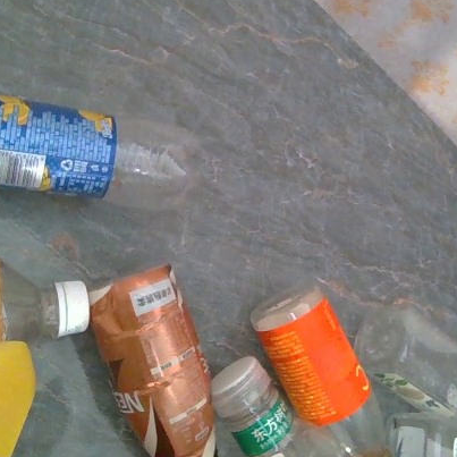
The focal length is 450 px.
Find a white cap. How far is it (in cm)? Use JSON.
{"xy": [74, 307], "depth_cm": 24.7}
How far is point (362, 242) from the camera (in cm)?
44.8
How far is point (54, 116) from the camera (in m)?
0.269
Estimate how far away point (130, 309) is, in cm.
25.0
